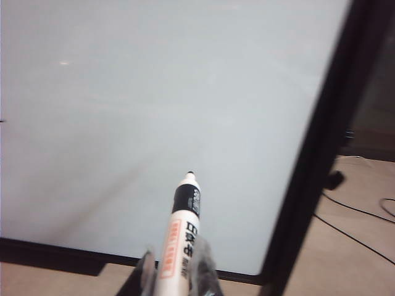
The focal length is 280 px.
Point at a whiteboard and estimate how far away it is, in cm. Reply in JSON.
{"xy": [154, 92], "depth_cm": 29.5}
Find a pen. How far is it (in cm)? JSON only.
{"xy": [182, 231], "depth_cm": 10.1}
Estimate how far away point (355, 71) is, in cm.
25.3
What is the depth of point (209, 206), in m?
0.347
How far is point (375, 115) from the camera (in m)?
2.466
